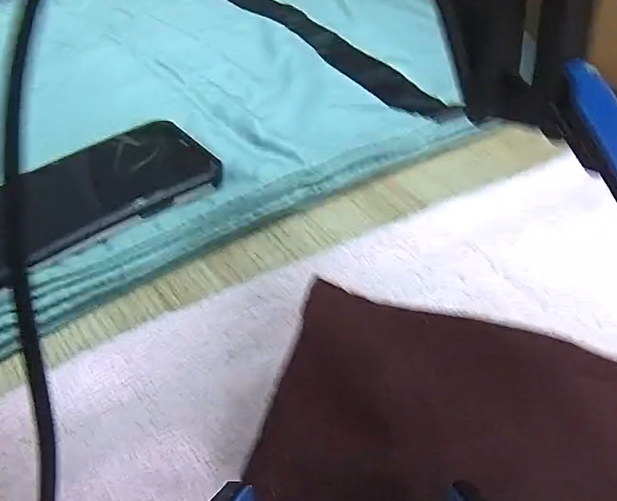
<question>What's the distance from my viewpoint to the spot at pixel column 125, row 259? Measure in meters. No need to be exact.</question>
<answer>The camera is 0.23 meters from the spot at pixel column 125, row 259.</answer>
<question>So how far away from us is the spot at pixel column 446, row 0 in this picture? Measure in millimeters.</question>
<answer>Depth: 149 millimeters.</answer>
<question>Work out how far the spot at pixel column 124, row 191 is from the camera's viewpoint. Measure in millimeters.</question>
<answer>255 millimeters.</answer>
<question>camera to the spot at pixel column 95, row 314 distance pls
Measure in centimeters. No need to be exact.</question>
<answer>About 22 centimeters from the camera.</answer>
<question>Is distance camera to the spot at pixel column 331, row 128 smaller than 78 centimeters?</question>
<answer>Yes.</answer>
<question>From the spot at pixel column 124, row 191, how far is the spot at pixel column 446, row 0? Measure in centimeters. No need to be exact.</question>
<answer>~16 centimeters</answer>
